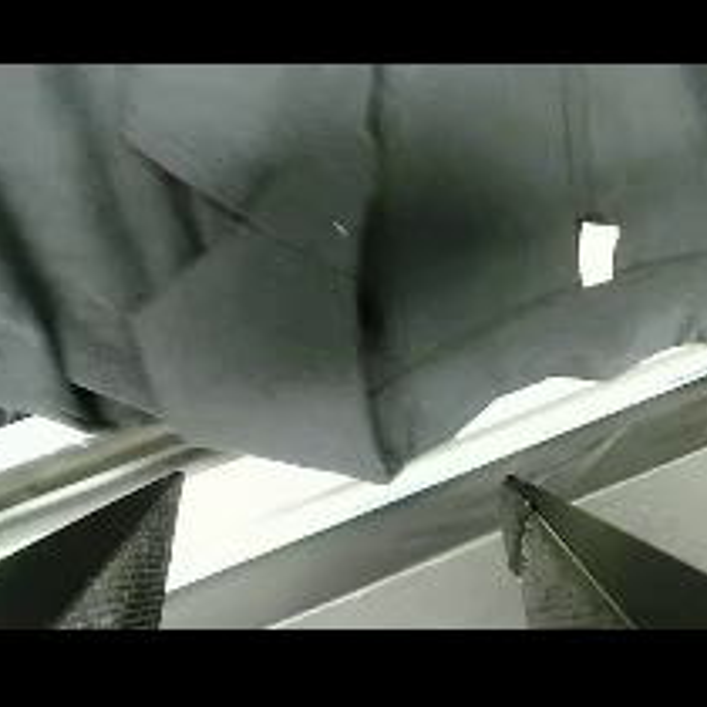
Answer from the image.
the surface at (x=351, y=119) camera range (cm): 22
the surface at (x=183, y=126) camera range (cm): 21
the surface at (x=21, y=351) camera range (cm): 22
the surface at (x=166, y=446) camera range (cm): 27
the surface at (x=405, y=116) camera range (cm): 23
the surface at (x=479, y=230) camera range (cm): 25
